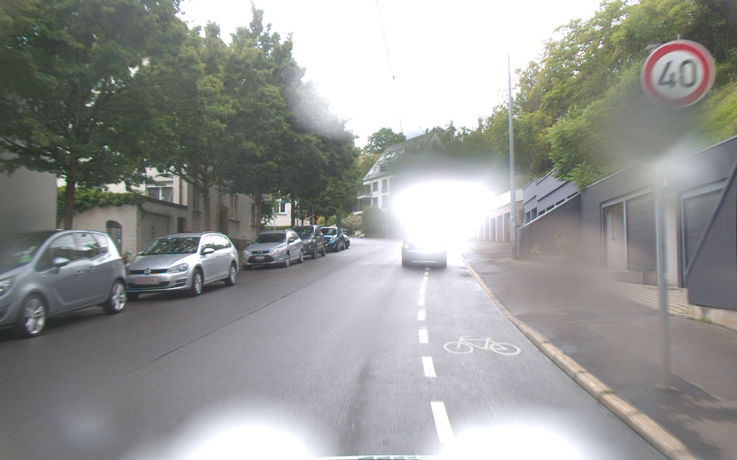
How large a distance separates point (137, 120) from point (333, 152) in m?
19.7

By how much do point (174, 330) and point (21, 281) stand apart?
7.66 ft

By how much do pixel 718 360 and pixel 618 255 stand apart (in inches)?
713

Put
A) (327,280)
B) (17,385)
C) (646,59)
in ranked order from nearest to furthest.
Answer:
(646,59), (17,385), (327,280)

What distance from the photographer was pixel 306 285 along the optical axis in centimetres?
1592

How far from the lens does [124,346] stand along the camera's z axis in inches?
320

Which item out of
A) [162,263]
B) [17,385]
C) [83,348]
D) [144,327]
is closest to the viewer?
[17,385]

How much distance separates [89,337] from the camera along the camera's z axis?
909 centimetres

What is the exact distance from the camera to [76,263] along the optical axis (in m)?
10.6

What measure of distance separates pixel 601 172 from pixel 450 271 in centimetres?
1010

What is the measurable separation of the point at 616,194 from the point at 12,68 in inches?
734

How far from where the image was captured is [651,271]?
18.1 m

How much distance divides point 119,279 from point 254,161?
687 inches

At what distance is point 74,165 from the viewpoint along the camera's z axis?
611 inches

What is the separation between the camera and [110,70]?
44.3ft

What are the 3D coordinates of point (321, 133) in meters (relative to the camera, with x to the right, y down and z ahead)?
(-3.19, -5.28, 37.01)

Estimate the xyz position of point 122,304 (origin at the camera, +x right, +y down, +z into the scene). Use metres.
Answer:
(-4.92, 1.46, 12.08)

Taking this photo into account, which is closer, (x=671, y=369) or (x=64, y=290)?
(x=671, y=369)

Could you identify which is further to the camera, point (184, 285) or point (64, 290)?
point (184, 285)

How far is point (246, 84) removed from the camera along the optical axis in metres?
25.2

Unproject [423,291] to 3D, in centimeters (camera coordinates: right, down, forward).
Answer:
(117, 150, 1488)

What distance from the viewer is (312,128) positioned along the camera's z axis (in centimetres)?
3094

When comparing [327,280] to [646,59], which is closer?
[646,59]
